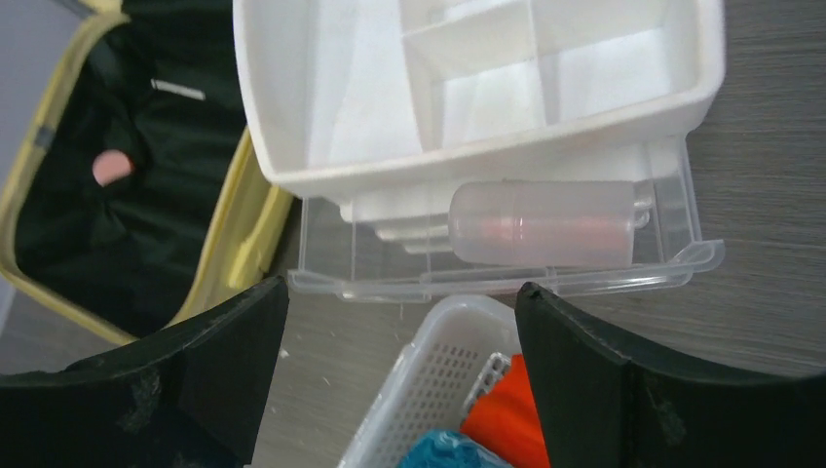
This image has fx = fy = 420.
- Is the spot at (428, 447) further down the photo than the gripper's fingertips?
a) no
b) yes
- b)
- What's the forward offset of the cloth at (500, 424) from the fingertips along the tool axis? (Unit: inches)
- 0.2 in
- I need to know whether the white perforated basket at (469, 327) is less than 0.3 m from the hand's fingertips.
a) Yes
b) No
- a)
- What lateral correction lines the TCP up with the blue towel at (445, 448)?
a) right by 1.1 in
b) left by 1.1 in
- a)
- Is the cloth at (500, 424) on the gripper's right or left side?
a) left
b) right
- b)
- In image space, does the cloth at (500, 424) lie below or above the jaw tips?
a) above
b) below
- b)
